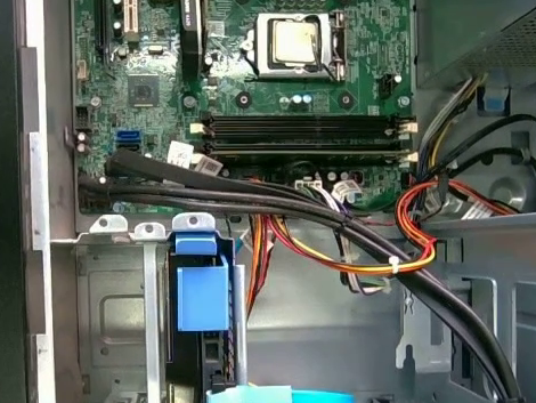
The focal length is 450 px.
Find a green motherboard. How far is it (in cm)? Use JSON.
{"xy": [136, 90], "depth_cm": 31.8}
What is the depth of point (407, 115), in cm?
32.4
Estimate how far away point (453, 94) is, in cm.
33.9
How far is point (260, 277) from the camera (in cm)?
29.8
